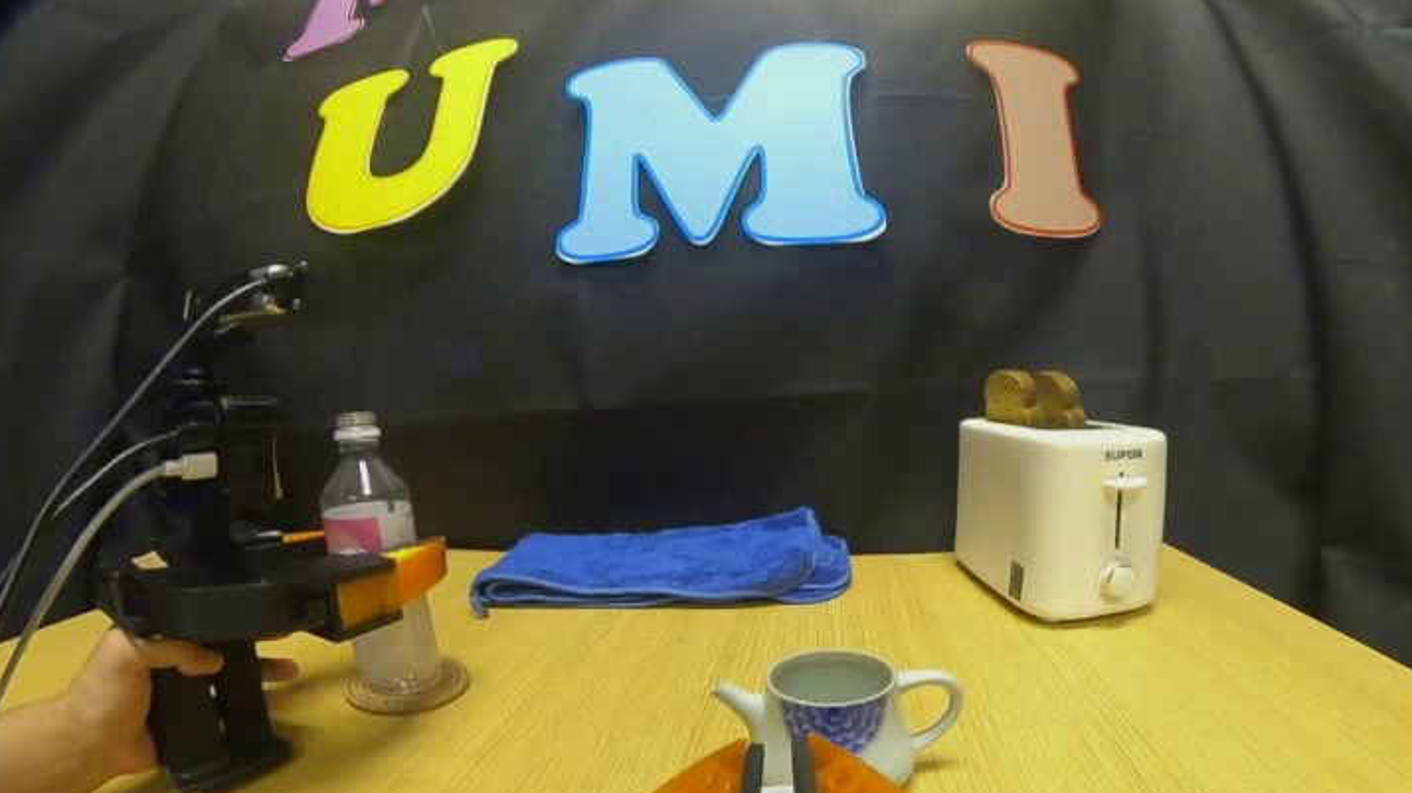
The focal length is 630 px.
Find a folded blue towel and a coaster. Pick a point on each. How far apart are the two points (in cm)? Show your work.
Folded blue towel: pixel (669, 556), depth ≈ 58.1 cm
Coaster: pixel (410, 691), depth ≈ 34.4 cm
Difference in the image plane ≈ 16.0 cm
Depth difference = 58.1 - 34.4 = 23.7 cm
Straight-line distance = sqrt(difference in the image plane^2 + depth difference^2) = sqrt(16.0^2 + 23.7^2) = 28.6 cm
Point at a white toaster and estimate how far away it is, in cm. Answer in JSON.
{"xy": [1064, 511], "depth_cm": 42.7}
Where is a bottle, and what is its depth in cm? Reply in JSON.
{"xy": [364, 527], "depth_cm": 31.8}
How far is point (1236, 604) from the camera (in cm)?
42.5
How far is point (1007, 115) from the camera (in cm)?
60.1
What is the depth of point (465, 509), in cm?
69.4
